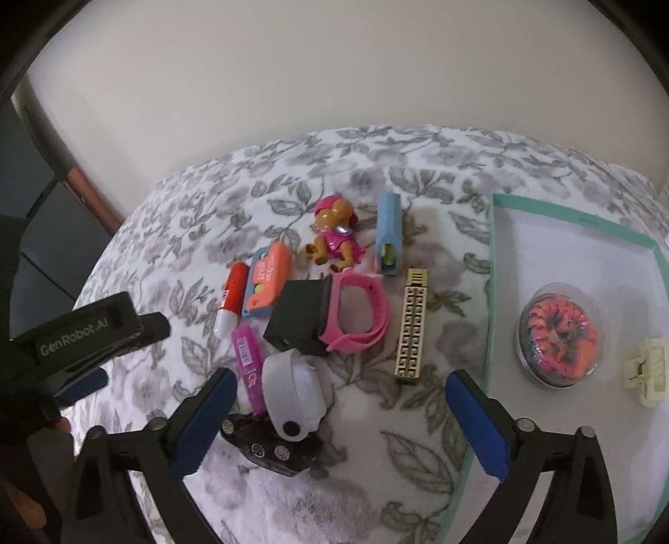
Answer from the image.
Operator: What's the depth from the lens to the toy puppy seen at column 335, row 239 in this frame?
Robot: Approximately 8.3 inches.
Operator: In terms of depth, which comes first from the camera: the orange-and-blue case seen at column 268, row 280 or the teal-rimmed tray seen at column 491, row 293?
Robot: The teal-rimmed tray.
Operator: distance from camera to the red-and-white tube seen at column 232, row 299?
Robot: Approximately 8.5 inches.
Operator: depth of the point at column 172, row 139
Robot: Approximately 20.2 inches.
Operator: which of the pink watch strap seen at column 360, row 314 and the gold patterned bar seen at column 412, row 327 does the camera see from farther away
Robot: The pink watch strap.
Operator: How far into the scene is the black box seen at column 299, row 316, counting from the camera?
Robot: Approximately 6.9 inches.
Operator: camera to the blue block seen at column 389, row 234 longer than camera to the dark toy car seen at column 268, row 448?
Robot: Yes.
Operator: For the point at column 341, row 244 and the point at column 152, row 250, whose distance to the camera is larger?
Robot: The point at column 152, row 250.
